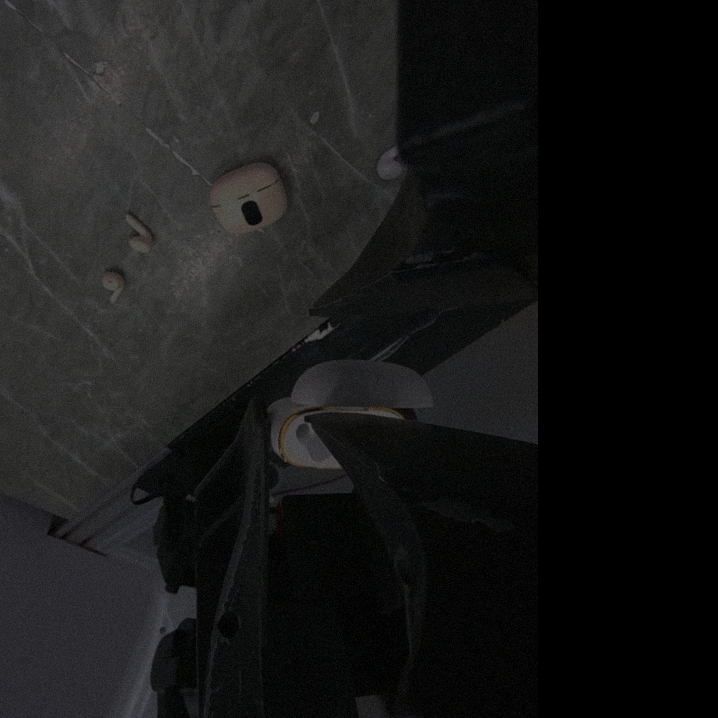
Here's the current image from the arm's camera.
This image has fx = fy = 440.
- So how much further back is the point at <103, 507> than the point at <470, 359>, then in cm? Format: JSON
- {"estimate_cm": 16.7}
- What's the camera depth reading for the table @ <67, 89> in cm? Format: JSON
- {"estimate_cm": 28.7}
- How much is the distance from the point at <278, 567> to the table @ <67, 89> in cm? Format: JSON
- {"estimate_cm": 31.6}
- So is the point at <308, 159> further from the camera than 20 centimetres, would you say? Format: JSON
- {"estimate": true}
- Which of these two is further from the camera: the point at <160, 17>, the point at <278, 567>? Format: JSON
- {"estimate": "point at <160, 17>"}
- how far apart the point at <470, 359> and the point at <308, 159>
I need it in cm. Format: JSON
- {"estimate_cm": 25.4}
